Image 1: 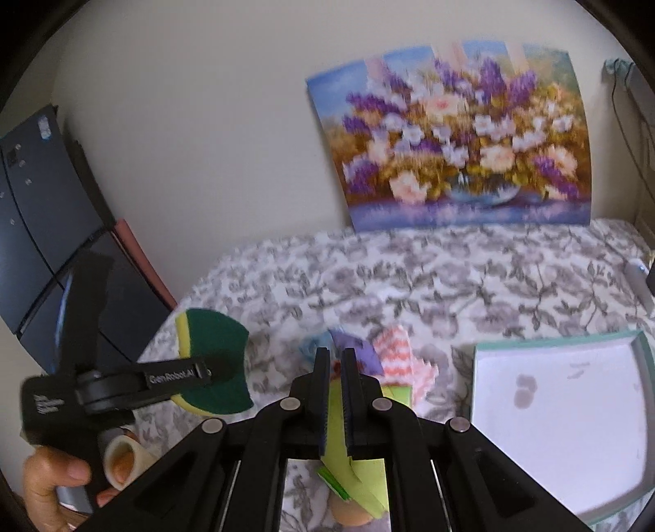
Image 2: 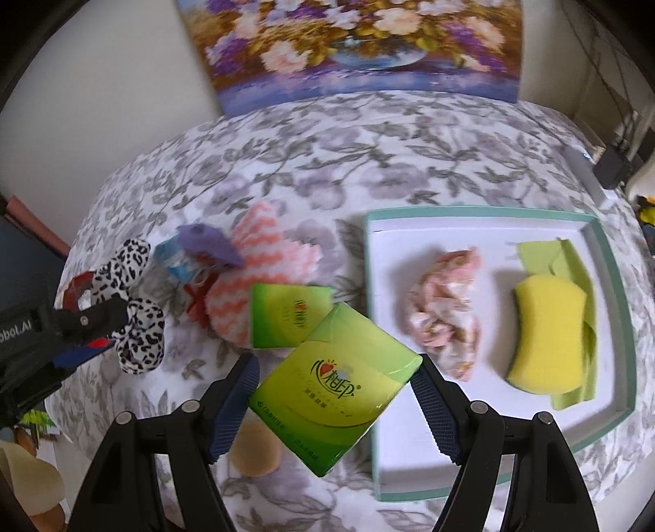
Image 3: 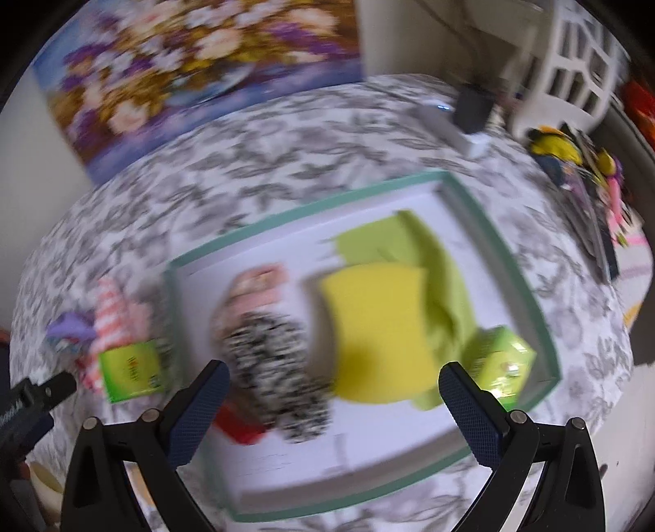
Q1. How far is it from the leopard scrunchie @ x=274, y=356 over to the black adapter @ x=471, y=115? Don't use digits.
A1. thirty-four centimetres

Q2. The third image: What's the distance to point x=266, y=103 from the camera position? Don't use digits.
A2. thirty-five centimetres

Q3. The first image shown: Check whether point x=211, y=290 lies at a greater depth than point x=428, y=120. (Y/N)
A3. Y

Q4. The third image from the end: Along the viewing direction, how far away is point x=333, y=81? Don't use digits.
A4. forty centimetres

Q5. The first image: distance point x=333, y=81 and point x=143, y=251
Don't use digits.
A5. one hundred forty-seven centimetres

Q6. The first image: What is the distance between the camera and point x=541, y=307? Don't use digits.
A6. twenty-eight centimetres

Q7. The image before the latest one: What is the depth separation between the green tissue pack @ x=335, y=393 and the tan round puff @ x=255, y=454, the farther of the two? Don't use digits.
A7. seven centimetres

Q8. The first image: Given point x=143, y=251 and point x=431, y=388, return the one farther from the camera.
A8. point x=143, y=251

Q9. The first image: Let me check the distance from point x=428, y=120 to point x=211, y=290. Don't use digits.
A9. sixty-nine centimetres

